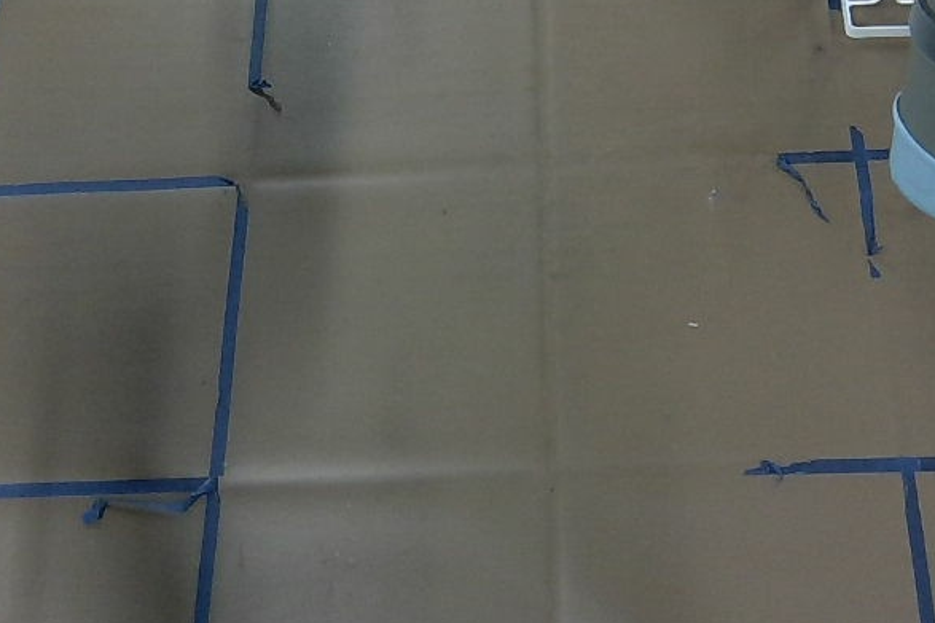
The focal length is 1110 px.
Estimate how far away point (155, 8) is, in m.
0.97
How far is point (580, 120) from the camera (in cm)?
90.0
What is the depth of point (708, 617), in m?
0.74
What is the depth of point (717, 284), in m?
0.83
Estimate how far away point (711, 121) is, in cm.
89.8
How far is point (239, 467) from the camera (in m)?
0.80
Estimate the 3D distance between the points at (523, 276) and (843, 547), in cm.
29.5
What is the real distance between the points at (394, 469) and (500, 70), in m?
0.33
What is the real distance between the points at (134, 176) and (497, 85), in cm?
30.4
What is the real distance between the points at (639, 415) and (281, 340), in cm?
27.3
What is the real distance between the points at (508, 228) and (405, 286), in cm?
9.1
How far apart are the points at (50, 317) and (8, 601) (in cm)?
20.7
